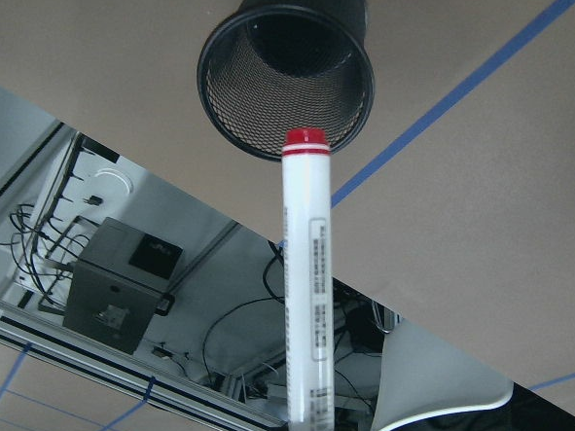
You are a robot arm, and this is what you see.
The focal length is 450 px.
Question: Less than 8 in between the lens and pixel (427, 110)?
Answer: No.

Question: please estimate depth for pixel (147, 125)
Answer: 37.5 cm.

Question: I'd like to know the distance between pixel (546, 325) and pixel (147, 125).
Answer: 48.2 cm.

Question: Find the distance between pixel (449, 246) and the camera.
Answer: 43.9 cm.

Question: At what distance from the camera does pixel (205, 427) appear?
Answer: 86.1 cm.

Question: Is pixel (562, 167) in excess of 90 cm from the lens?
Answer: No.

